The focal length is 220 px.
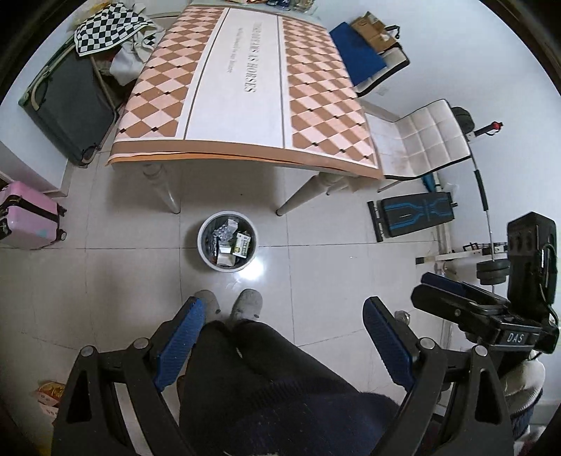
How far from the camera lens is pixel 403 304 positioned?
1474 millimetres

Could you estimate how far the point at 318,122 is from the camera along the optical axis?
50.8 cm

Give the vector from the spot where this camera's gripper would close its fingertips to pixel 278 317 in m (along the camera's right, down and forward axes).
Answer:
(-0.020, 0.399, 0.987)

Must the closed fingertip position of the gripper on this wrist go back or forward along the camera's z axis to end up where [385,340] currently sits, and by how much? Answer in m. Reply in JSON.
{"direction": "back", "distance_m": 0.044}

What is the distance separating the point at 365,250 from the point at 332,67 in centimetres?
114.0

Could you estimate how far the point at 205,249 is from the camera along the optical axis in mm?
886

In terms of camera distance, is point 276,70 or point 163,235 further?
point 163,235

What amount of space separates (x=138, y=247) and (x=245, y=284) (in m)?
0.598

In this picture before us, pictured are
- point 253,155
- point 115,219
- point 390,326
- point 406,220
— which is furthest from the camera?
point 406,220

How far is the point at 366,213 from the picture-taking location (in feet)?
4.777

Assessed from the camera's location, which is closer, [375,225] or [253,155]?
[253,155]

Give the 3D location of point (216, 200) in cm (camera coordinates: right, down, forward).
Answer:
(-35.3, -19.8, 110.1)

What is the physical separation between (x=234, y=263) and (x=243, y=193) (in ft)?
1.441

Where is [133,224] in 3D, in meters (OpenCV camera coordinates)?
(-0.774, -0.069, 0.921)

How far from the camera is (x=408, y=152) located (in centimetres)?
109.4

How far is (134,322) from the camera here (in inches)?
33.20

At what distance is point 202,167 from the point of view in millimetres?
1098

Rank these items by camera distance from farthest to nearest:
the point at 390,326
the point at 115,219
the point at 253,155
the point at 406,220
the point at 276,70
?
the point at 406,220 > the point at 115,219 > the point at 276,70 > the point at 253,155 > the point at 390,326

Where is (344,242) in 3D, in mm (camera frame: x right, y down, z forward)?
(394, 32, 1341)

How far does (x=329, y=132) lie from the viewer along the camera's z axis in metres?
0.515

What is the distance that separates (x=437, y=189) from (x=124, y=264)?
2.616 m

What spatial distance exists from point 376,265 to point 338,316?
0.465 meters

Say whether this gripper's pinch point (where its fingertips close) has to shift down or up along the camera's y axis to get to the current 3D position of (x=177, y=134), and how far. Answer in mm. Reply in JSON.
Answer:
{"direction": "up", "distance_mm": 254}

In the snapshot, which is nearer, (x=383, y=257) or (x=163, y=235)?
(x=163, y=235)

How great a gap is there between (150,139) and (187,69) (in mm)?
252

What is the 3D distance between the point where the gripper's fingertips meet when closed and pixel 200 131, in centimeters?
41.6

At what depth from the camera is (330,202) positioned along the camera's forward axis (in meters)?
1.354
